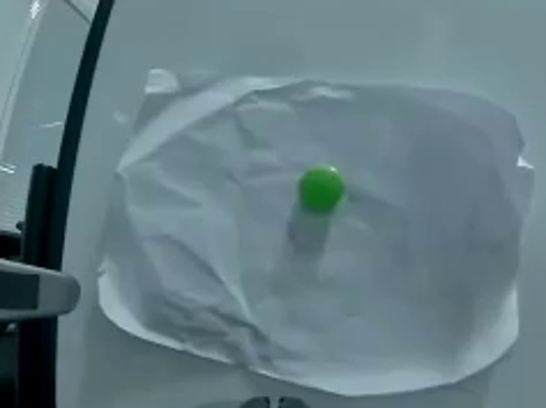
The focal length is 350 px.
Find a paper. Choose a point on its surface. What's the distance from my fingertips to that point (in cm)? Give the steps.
Where the fingertips would meet: at (251, 392), depth: about 10.7 cm
Paper: at (392, 293), depth: about 21.1 cm
Ahead = object depth - fingertip depth = 21.1 - 10.7 = 10.4 cm
Right of the fingertips: about 8.2 cm
Down from the fingertips: about -1.2 cm
Distance = sqrt(ahead^2 + right^2 + down^2) = sqrt(10.4^2 + 8.2^2 + (-1.2)^2) = 13.3 cm
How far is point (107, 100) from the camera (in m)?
0.285
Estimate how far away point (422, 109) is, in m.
0.224
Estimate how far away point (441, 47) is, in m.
0.230
